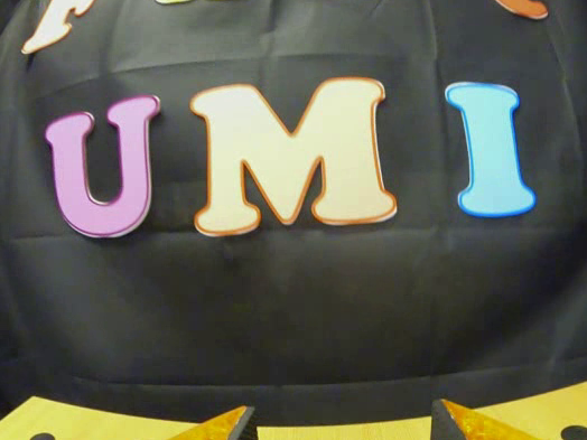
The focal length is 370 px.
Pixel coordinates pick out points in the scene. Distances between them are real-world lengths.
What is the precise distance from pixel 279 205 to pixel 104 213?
1.156 ft

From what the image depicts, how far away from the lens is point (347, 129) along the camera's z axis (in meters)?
0.64

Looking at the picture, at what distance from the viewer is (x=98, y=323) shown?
26.56 inches

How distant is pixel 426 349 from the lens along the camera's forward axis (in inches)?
25.31

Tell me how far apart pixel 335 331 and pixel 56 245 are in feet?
2.02

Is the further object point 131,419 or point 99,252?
point 99,252

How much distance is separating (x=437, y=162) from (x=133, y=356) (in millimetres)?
738

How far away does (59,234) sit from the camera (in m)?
0.67

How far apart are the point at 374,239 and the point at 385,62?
0.39 metres

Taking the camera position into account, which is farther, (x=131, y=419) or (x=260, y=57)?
(x=260, y=57)

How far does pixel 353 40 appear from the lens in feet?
2.12

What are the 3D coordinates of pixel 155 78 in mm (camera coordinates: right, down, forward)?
(-279, -332, 660)

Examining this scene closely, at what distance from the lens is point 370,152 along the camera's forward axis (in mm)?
633

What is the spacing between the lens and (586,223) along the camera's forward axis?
0.59 m

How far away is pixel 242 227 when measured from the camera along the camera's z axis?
0.66 metres

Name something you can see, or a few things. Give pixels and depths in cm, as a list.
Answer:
- black cloth wall [318, 317]: 65.1 cm

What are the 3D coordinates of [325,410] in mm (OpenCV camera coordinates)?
(59, 435, 656)

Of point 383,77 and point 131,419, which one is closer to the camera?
point 131,419
